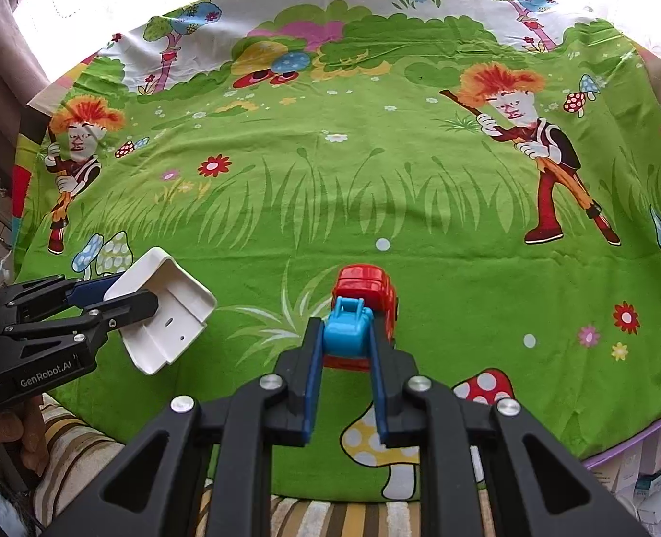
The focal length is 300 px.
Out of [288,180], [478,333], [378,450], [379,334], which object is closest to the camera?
[379,334]

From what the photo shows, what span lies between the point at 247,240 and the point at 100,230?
19.9cm

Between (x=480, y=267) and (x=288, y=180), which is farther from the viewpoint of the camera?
(x=288, y=180)

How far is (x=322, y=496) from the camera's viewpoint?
14.0 cm

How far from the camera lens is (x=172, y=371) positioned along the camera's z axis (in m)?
0.185

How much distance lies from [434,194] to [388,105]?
0.436ft

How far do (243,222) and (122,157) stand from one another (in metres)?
0.249

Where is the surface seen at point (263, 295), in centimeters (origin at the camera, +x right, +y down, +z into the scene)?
(-4.7, 1.9, 20.2)

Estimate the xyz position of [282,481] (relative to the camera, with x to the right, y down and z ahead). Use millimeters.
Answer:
(-31, 132, 146)

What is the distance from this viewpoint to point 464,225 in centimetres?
20.4

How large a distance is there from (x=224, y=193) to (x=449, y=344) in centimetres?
22.1

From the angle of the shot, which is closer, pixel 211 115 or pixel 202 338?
pixel 202 338

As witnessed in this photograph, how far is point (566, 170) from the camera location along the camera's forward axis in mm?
214

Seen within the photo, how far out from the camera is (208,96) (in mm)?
347

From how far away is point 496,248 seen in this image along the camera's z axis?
0.630 feet

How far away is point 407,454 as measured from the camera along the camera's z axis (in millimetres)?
145

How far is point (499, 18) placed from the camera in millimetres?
269

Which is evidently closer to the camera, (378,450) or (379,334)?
(379,334)

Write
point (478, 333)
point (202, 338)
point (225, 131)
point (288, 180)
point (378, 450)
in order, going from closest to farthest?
1. point (378, 450)
2. point (478, 333)
3. point (202, 338)
4. point (288, 180)
5. point (225, 131)

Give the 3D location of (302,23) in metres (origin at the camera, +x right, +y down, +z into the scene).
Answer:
(-0.048, -0.365, 0.330)

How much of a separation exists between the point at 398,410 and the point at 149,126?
18.25 inches

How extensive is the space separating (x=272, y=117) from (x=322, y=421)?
11.86 inches

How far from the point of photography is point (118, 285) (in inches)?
6.72
